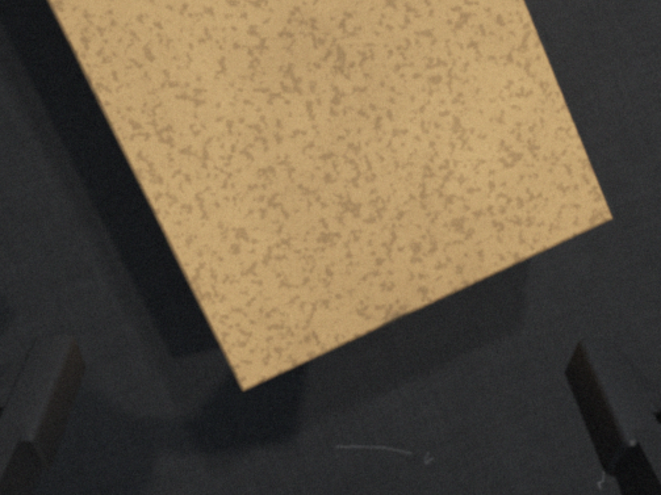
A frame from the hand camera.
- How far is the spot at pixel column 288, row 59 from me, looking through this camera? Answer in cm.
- It's roughly 13 centimetres from the lens.
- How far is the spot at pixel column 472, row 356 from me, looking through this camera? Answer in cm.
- It's roughly 19 centimetres from the lens.
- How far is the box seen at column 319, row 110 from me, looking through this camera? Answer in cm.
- It's roughly 13 centimetres from the lens.
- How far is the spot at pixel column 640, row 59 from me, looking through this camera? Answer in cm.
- It's roughly 18 centimetres from the lens.
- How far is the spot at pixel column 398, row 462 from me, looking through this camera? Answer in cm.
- It's roughly 19 centimetres from the lens.
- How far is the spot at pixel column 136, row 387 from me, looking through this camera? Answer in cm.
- It's roughly 18 centimetres from the lens.
